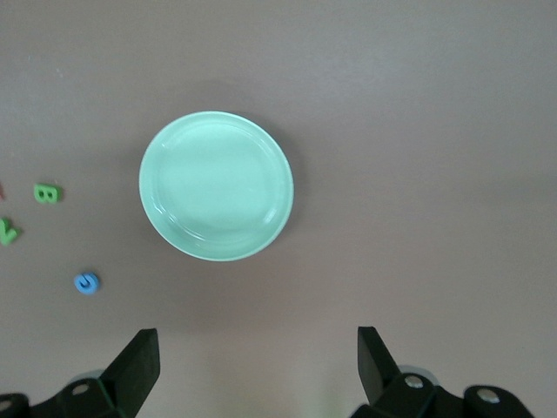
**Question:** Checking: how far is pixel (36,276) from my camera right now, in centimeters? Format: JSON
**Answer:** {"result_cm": 50.4}

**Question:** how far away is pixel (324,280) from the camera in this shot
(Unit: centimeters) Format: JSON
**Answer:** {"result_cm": 50.1}

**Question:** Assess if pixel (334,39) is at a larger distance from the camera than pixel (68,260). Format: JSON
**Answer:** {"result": false}

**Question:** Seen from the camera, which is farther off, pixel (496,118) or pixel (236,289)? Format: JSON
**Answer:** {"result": "pixel (236,289)"}

